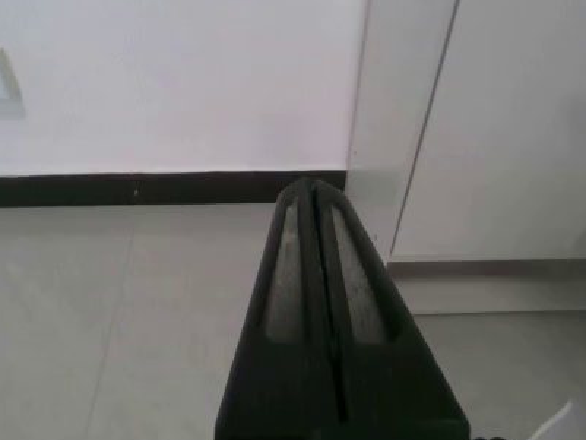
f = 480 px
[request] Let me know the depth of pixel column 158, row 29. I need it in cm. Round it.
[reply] 59 centimetres
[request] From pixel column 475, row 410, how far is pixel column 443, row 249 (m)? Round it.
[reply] 0.20 metres
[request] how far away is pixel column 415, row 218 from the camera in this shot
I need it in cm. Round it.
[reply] 52 centimetres
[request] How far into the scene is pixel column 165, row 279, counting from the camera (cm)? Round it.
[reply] 68 centimetres
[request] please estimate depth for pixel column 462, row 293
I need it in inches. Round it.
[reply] 27 inches
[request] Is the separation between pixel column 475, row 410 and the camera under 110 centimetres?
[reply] yep
